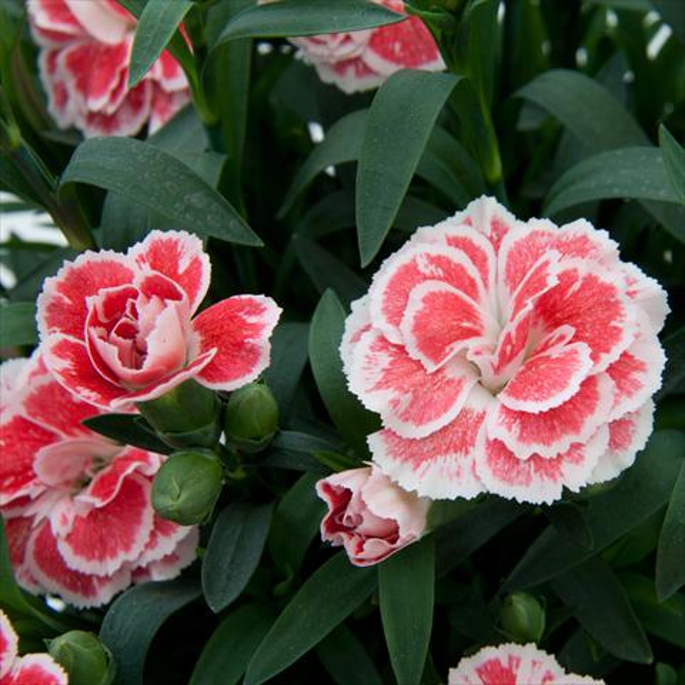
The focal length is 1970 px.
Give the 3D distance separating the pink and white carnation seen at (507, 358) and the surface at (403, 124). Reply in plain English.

My estimate is 2.1 in.

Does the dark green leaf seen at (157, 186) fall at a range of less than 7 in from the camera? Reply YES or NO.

NO

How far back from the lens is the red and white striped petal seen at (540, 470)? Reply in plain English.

Its depth is about 11.4 in.

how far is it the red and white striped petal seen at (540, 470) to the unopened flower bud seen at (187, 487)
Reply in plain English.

Approximately 2.1 in.

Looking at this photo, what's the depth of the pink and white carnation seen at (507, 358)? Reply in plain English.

Its depth is about 11.7 in.

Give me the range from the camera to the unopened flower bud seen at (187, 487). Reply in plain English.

Roughly 11.6 in from the viewpoint.

